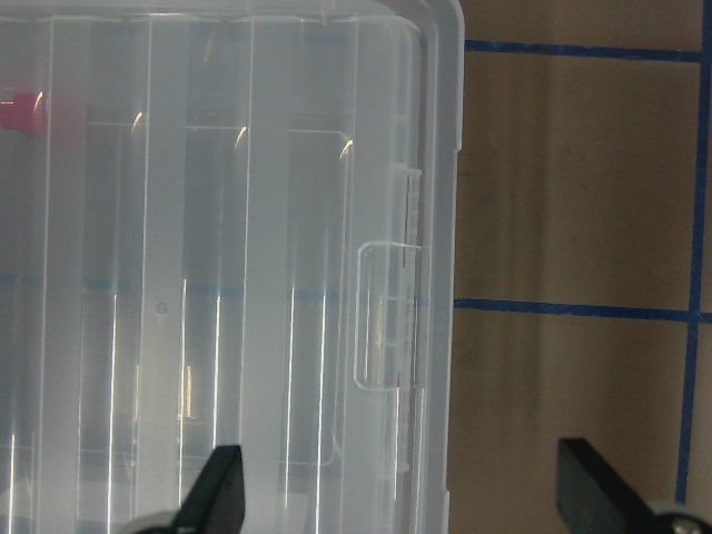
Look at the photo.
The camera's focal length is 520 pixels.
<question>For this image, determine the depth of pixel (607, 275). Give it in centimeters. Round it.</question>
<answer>47 cm.</answer>
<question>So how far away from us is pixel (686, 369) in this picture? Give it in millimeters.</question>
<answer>I'd say 473 mm.</answer>
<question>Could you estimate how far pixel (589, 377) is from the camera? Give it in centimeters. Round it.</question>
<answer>Estimated at 48 cm.</answer>
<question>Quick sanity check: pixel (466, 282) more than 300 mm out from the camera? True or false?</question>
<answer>True.</answer>
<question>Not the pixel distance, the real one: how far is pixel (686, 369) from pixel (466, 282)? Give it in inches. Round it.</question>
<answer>That's roughly 9 in.</answer>
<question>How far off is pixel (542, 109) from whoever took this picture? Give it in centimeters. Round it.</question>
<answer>Around 47 cm.</answer>
